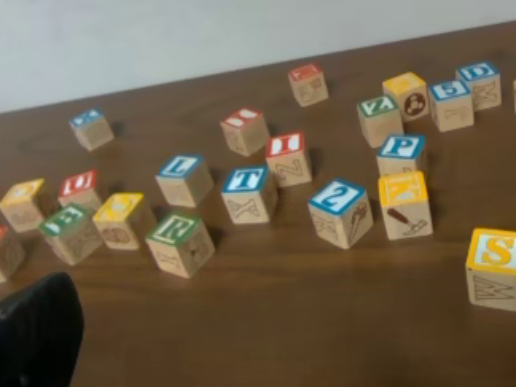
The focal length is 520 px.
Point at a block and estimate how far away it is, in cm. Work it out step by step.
Location: (499, 249)
Edges: (493, 307), (501, 231)
Span in pixels = √((501 − 493)² + (307 − 231)²) = 76 px
True span ≈ 4.1 cm
Distance = focal length × true span ÷ span in pixels = 520 × 4.1 ÷ 76 = 28.1 cm
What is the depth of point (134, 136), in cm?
55.4
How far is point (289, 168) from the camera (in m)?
0.407
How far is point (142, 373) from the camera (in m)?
0.294
